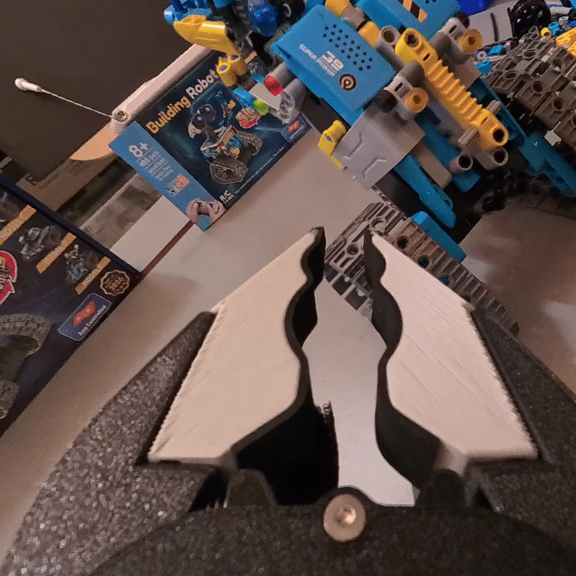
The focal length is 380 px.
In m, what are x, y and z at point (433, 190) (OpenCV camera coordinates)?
(0.064, -0.042, 0.151)

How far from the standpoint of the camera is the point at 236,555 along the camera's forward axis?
0.051m

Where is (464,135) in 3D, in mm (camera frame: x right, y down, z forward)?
(69, -60, 134)

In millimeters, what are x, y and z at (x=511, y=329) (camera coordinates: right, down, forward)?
(109, 20, 167)

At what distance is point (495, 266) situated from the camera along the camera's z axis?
204 millimetres

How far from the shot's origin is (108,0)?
15.68 inches

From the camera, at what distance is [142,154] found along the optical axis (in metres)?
0.423

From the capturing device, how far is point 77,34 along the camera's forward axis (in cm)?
40.2

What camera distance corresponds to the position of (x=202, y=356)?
8.7 cm

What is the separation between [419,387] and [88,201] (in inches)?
161.31

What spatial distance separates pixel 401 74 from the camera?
0.130 meters

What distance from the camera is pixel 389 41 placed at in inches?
5.56

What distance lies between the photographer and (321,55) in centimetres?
13.8
